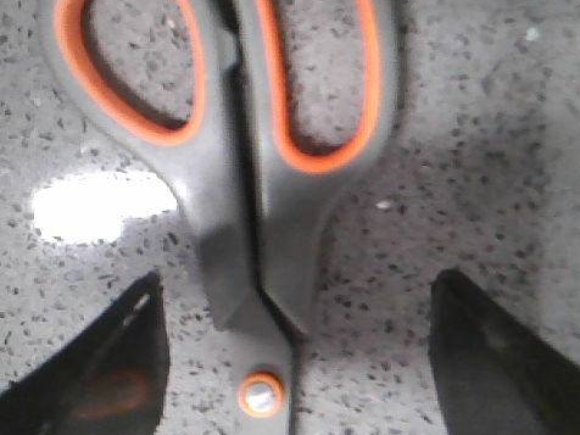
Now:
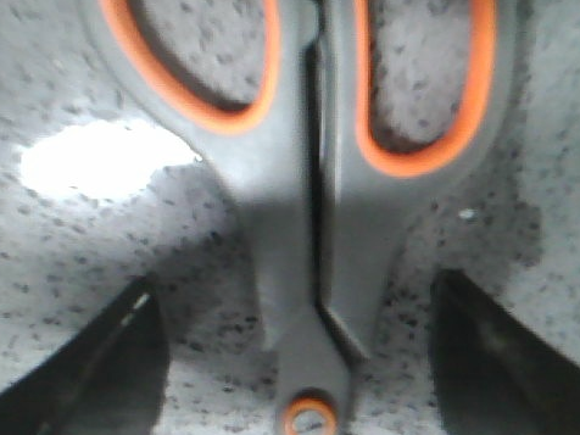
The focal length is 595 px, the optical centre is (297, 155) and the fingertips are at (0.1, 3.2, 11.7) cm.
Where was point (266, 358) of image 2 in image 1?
[223, 342]
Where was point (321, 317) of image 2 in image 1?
[263, 300]
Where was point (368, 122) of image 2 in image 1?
[285, 128]
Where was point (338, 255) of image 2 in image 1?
[270, 244]
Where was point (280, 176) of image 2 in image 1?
[216, 178]
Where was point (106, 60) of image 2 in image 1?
[66, 91]
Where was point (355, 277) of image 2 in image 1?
[287, 263]
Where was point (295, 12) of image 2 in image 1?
[216, 42]
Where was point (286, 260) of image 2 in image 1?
[227, 251]
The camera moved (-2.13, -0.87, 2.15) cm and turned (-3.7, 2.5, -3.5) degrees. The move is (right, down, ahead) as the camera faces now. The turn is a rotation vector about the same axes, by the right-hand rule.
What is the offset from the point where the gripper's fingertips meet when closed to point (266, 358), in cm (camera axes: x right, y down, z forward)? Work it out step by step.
Match in image 1: (223, 342)
Lens distortion: small
With the camera's turn undone = (223, 342) rotated by (3.7, -2.5, 3.5) degrees = (188, 296)
Disparity in x = 188 - 266 = -78 px
Pixels from centre = 188 - 297 = -109 px
Depth = (focal length * move right - pixels from centre * move ahead) / disparity = (595 * (-2.13) - (-109) * 2.15) / (-78) = (-1267.35 - (-234.35)) / (-78) = -1033 / (-78) = 13.2 cm
Right of the camera = (x - centre x) * depth / focal length = (266 - 297) * 13.2 / 595 = -0.7 cm
Down from the camera = (y - centre y) * depth / focal length = (358 - 155) * 13.2 / 595 = 4.5 cm
From the fingertips = (right, down, depth) - fingertips = (-0.7, 4.5, 13.2) - (0.1, 3.2, 11.7) = (-0.8, 1.3, 1.5) cm
Between the fingers? maybe
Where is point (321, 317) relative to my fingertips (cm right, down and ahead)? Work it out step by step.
Match in image 1: (263, 300)
Lens distortion: small
With the camera's turn undone = (263, 300) rotated by (3.7, -2.5, 3.5) degrees = (230, 257)
Disparity in x = 230 - 321 = -91 px
Pixels from centre = 230 - 297 = -67 px
Depth = (focal length * move right - pixels from centre * move ahead) / disparity = (595 * (-2.13) - (-67) * 2.15) / (-91) = (-1267.35 - (-144.05)) / (-91) = -1123.3 / (-91) = 12.3 cm
Right of the camera = (x - centre x) * depth / focal length = (321 - 297) * 12.3 / 595 = 0.5 cm
Down from the camera = (y - centre y) * depth / focal length = (317 - 155) * 12.3 / 595 = 3.3 cm
From the fingertips = (right, down, depth) - fingertips = (0.5, 3.3, 12.3) - (0.1, 3.2, 11.7) = (0.4, 0.1, 0.6) cm
Between the fingers? maybe
